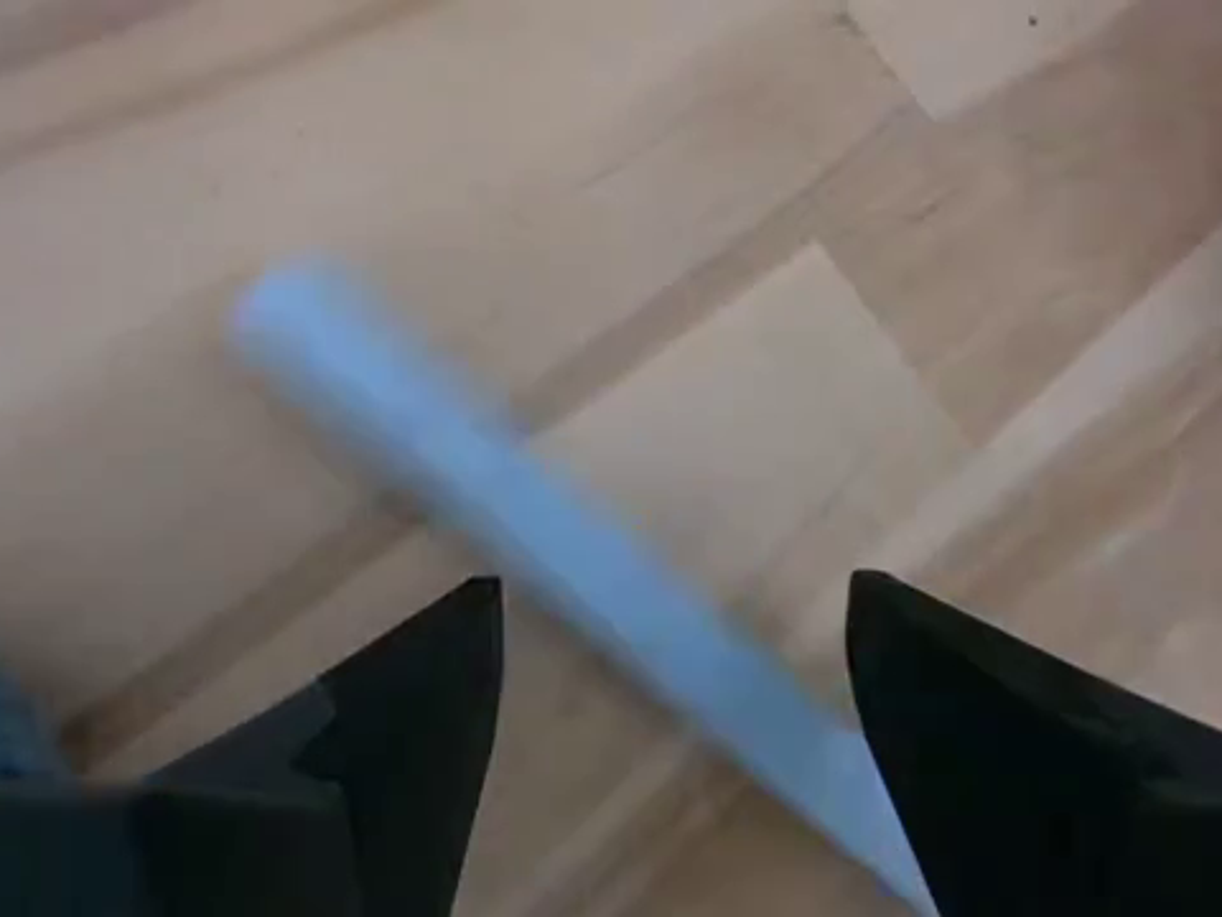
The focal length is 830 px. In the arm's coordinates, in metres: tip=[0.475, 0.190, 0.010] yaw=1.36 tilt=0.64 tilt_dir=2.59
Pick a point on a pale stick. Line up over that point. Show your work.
Pale stick: at (543, 546)
Going straight down, the gripper lands at: (656, 608)
Gap right in the image ~ -0.017 m
Gap up in the image ~ 0.008 m
Image right, in the arm's axes = (cos(yaw), sin(yaw)) = (cos(1.36), sin(1.36)) = (0.209, 0.978)
Image up, in the arm's axes = (-sin(yaw), cos(yaw)) = (-0.978, 0.209)
Move = gap right * image right + gap up * image up = -0.017 * (0.209, 0.978) + 0.008 * (-0.978, 0.209) = (-0.011, -0.015) m
New position = tip + move = (0.475, 0.190) + (-0.011, -0.015) = (0.464, 0.175) m
Length of the move = sqrt((-0.011)**2 + (-0.015)**2) = 0.019 m
Lined up before the move (within 0.02 m)? 0.019 < 0.02, so yes
